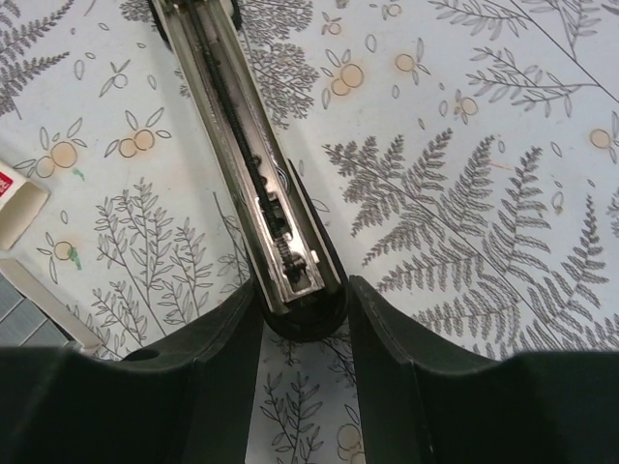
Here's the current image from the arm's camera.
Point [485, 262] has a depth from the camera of 15.3 centimetres.
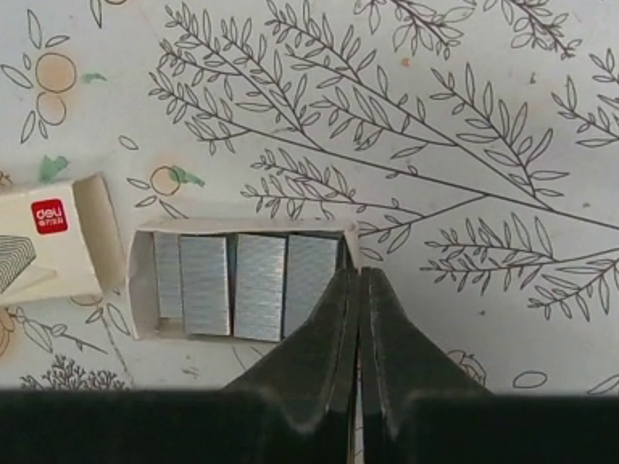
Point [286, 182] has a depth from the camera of 16.4 centimetres.
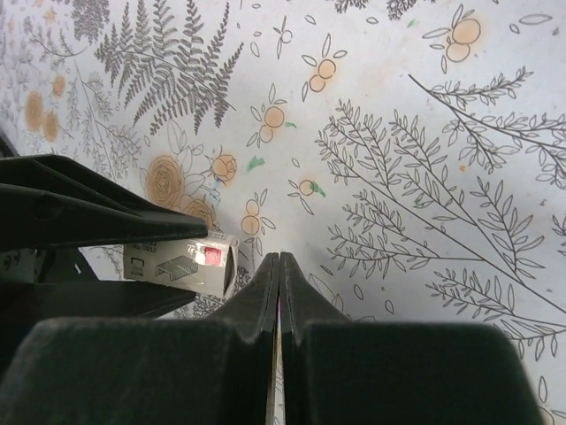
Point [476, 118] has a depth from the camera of 13.5 centimetres.
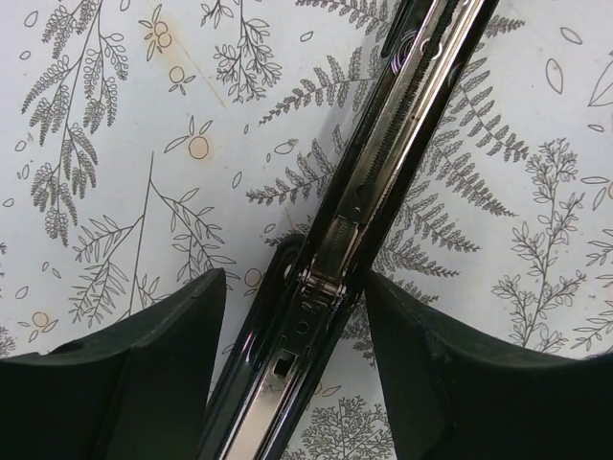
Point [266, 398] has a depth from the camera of 14.3 centimetres.
